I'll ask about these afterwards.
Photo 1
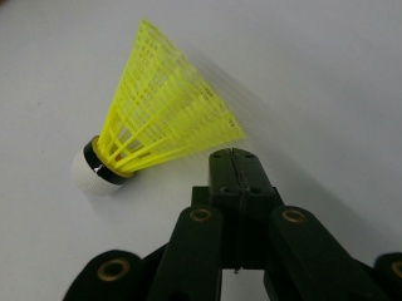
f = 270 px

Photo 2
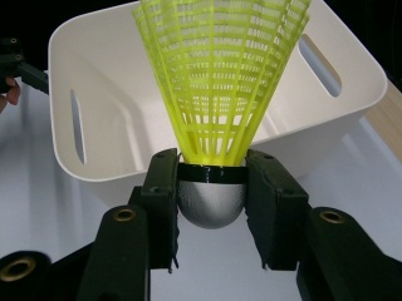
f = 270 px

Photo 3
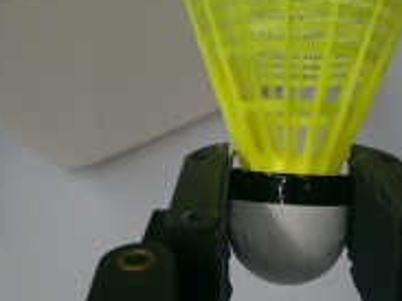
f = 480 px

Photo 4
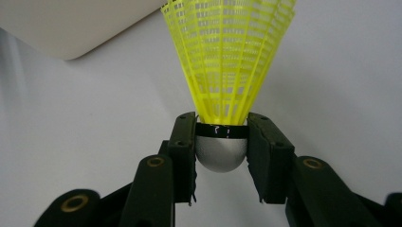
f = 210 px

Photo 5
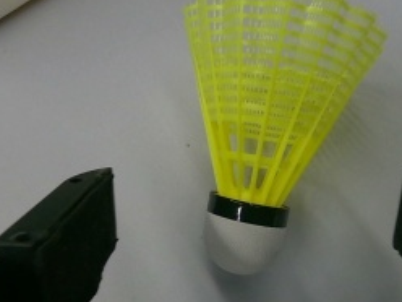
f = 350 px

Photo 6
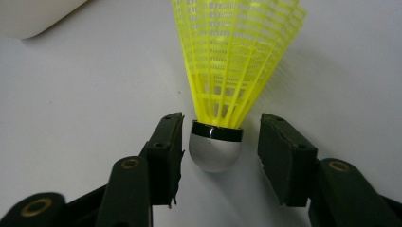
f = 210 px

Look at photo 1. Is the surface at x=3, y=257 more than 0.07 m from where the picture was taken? Yes.
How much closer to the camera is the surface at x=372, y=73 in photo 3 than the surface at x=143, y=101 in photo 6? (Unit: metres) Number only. 0.048
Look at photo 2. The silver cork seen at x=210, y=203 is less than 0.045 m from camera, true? No.
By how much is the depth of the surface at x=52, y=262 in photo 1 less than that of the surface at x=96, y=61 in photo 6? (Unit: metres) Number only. 0.024
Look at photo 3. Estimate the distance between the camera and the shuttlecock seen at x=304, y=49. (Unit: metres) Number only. 0.086
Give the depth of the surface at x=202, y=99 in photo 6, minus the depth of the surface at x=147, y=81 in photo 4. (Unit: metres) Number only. -0.092
